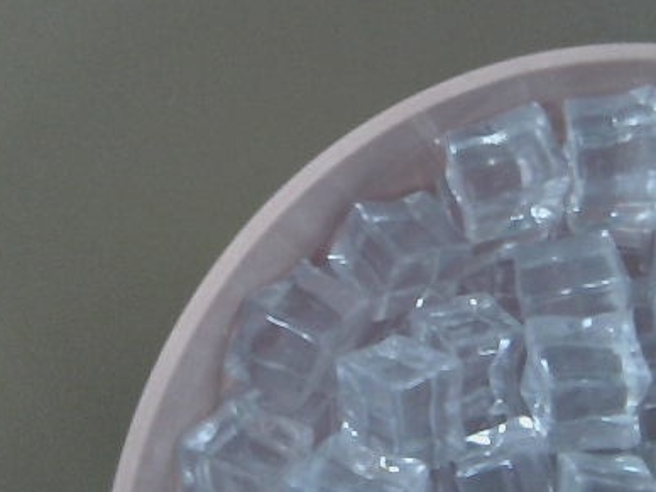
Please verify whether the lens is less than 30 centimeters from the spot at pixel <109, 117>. Yes
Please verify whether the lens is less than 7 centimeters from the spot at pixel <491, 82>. No
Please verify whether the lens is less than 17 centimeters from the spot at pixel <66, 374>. No
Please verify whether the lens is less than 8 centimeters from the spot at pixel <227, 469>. No
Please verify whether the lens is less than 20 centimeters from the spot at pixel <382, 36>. No
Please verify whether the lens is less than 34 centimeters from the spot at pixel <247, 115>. Yes
